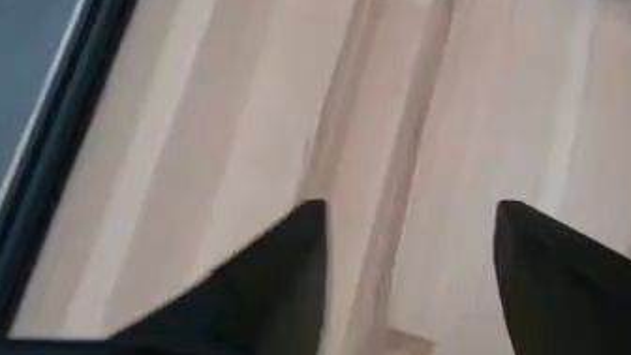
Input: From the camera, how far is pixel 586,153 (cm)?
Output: Approx. 29.0 cm
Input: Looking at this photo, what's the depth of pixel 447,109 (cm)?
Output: Approx. 31.4 cm
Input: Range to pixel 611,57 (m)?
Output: Approx. 0.296 m
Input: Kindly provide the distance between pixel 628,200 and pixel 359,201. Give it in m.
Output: Approx. 0.130 m
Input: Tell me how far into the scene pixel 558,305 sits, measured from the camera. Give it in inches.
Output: Approx. 3.0 in
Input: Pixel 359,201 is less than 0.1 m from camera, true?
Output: No
